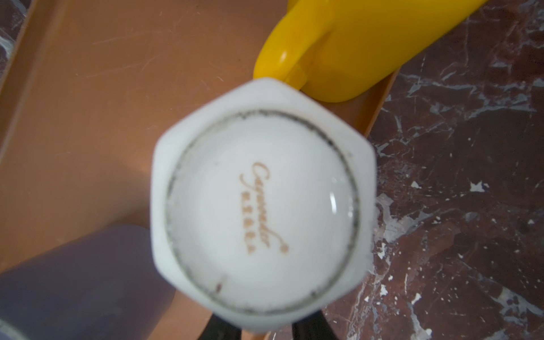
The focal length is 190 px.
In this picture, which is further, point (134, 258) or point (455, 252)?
point (455, 252)

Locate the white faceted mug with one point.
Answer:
[258, 203]

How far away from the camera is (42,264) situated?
10.0 cm

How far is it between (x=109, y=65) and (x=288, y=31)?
160 millimetres

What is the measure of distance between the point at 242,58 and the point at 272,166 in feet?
0.451

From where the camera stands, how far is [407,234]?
0.524ft

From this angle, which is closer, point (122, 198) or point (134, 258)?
point (134, 258)

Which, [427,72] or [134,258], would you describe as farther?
[427,72]

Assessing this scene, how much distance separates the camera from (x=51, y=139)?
0.160 m

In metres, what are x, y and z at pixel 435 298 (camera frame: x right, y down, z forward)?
(0.145, 0.100, 0.161)

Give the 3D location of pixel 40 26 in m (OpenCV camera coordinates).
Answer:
(-0.179, -0.109, 0.152)

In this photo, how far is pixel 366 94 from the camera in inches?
5.96

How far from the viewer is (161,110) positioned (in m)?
0.157

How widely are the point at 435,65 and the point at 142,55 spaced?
23.8cm

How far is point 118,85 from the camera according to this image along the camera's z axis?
0.515 ft

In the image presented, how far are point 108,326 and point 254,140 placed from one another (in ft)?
0.416

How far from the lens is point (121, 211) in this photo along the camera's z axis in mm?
161

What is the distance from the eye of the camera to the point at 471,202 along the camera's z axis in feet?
0.517
